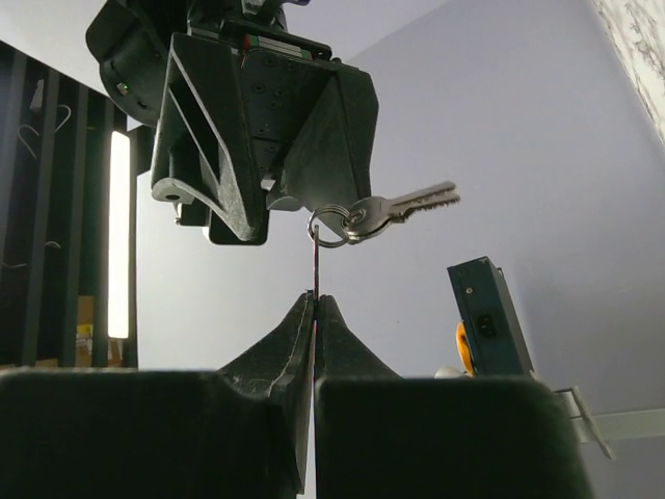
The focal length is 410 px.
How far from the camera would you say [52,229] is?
2.26 m

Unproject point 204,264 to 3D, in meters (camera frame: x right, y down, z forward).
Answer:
(-0.340, 0.026, 1.054)

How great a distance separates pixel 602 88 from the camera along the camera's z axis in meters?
0.69

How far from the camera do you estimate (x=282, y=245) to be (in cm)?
95.0

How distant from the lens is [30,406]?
0.03m

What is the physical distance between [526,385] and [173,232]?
1.20 meters

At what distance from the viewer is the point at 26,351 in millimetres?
2034

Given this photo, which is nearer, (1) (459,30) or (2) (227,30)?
(2) (227,30)

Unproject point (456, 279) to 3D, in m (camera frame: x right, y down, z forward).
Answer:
(0.131, 0.027, 0.438)

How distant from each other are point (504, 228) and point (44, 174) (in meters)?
2.57

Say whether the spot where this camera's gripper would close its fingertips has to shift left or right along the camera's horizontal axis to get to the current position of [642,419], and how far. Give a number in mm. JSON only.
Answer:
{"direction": "right", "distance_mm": 358}

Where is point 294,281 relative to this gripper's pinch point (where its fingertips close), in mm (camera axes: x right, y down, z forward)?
(-85, 41, 767)

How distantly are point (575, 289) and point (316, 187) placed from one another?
24.38 inches

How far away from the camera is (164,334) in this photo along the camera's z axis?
1070 millimetres

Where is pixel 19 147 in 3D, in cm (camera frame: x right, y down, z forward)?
(-184.5, -62.6, 234.9)

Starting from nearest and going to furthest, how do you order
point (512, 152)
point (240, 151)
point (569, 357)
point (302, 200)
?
1. point (240, 151)
2. point (302, 200)
3. point (569, 357)
4. point (512, 152)

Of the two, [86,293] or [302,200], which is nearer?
[302,200]

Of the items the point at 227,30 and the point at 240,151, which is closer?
the point at 240,151

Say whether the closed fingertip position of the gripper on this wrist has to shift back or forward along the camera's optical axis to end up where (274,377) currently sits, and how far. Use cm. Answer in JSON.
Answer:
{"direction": "back", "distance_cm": 7.3}

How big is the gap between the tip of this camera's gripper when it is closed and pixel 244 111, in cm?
7.4

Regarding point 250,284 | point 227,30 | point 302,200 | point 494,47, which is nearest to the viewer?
point 227,30

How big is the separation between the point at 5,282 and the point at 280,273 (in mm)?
1980

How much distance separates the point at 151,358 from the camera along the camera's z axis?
3.534ft

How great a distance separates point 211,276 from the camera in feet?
3.40

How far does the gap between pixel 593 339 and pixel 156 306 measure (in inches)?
39.81

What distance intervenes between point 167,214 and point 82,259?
135.5cm

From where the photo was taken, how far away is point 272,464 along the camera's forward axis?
5.8cm
